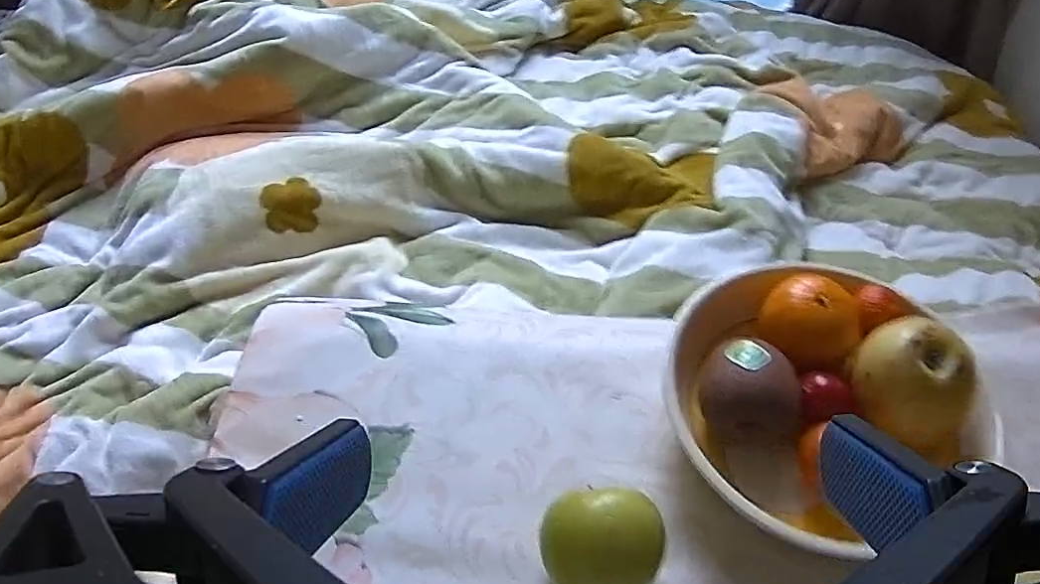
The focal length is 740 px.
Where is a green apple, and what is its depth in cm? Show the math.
Position in the image: (602, 546)
Edges: (539, 552), (666, 545)
Size in the image = sqrt((666 - 539)^2 + (552 - 545)^2) = 127 px
Actual size ≈ 5.2 cm
Distance from the camera = focal length * actual size / size in the image = 740 * 5.2 / 127 = 30.3 cm
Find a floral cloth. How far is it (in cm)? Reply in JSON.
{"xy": [475, 410], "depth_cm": 37.6}
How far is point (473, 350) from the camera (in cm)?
40.8
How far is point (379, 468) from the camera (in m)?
0.342
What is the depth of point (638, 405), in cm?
39.1
